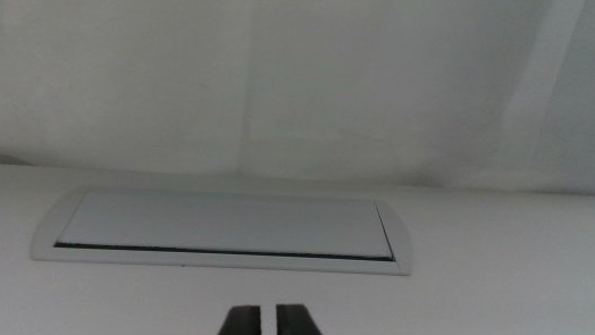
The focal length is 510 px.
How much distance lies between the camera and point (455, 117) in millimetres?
555

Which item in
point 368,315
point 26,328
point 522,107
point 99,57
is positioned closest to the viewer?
point 26,328

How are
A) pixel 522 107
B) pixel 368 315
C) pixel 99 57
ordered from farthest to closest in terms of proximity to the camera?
pixel 522 107
pixel 99 57
pixel 368 315

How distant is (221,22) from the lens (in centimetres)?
48.2

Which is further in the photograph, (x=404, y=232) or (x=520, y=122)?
(x=520, y=122)

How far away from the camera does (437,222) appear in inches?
20.59

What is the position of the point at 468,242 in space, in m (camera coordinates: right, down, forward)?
(0.162, 0.071, 0.494)

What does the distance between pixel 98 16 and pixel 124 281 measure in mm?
249

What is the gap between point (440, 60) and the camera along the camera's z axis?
519 millimetres

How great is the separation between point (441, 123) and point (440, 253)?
15.4 cm

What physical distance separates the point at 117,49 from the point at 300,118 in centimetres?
19.5

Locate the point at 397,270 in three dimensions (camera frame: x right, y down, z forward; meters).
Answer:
(0.085, 0.088, 0.442)

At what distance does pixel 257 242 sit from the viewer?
0.462 m

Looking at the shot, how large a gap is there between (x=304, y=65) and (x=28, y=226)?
0.970 ft

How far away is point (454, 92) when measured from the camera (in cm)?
53.9

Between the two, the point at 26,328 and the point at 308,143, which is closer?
the point at 26,328

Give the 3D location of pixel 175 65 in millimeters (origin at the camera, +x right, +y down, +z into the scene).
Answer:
(-121, -101, 505)

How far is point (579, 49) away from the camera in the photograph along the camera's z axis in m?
0.523

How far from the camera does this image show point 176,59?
50.2 centimetres

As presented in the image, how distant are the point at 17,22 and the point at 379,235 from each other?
0.398 m

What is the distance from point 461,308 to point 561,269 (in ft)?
0.402

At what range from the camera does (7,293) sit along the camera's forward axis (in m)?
0.378
